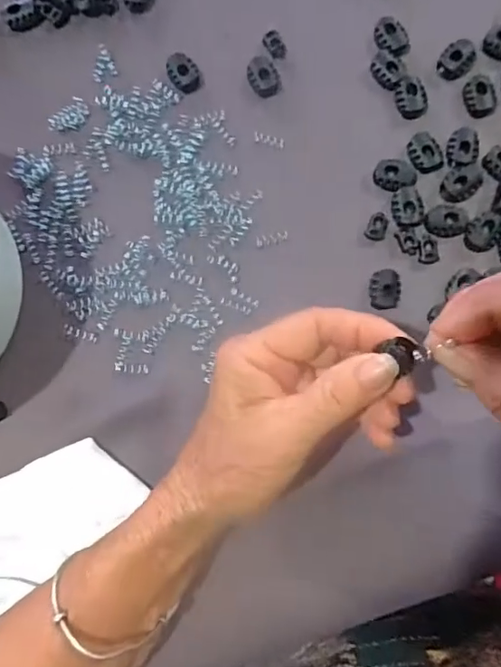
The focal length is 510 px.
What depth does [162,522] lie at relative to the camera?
9.15 inches

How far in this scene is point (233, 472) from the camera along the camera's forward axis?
0.221 meters

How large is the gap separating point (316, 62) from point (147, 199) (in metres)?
0.131

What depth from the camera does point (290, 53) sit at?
31.3 cm

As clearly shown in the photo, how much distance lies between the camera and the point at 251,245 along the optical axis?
0.300m

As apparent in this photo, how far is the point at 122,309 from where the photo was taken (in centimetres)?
30.0

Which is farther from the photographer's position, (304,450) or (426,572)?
(426,572)

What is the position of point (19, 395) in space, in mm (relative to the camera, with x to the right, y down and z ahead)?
(-135, 36, 300)

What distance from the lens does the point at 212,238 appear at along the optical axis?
30.0 centimetres

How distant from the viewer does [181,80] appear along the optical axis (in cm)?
31.0

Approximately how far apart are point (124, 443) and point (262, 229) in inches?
5.75

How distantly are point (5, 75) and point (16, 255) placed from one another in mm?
120

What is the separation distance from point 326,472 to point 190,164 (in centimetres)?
19.7

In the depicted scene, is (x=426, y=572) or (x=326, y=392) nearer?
(x=326, y=392)

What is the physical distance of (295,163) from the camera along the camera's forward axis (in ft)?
1.005

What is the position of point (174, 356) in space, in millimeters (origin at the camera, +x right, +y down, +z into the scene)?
(-44, 13, 294)

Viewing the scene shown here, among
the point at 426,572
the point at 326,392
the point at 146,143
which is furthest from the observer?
the point at 146,143

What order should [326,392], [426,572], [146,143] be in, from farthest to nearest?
1. [146,143]
2. [426,572]
3. [326,392]

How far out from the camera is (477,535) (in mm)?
270

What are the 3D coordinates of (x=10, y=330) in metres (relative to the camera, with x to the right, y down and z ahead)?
(-0.138, -0.002, 0.296)

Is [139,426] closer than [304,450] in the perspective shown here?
No

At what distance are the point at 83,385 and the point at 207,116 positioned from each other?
6.92 inches

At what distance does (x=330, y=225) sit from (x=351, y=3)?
140 mm
